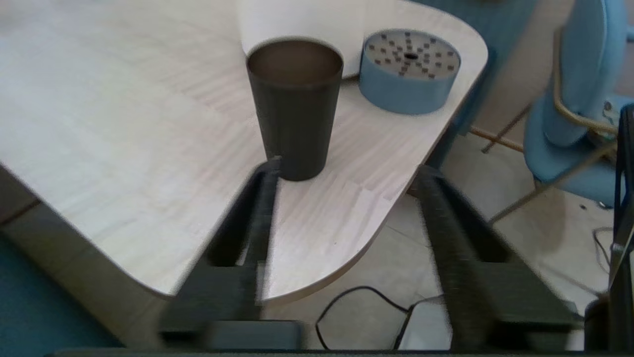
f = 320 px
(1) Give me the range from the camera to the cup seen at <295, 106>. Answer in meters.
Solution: About 0.27 m.
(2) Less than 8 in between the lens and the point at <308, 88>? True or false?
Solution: False.
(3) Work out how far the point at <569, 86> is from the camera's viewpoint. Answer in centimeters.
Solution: About 72 cm.
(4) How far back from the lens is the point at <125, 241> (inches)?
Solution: About 12 in.
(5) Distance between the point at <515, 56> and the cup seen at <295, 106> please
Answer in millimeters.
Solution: About 1224 mm.
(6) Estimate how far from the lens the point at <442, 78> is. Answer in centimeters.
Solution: About 39 cm.
